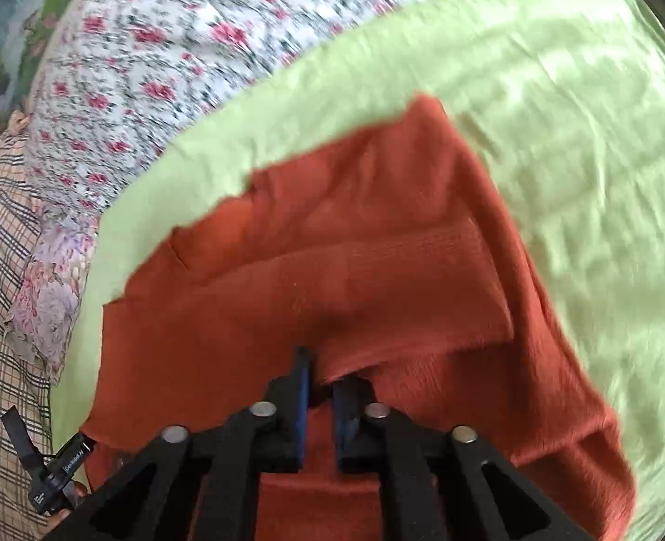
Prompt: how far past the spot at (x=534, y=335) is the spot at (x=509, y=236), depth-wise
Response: 0.8 inches.

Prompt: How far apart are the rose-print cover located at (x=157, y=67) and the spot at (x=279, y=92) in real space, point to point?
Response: 8.0 inches.

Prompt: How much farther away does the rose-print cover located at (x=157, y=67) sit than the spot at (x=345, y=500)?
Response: 7.2 inches.

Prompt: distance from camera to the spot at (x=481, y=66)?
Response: 6.3 inches.

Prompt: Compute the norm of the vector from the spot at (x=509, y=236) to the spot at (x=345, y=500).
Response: 5.2 inches.

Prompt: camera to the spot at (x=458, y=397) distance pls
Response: 3.8 inches.

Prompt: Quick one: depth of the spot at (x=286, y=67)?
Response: 11.6 inches.

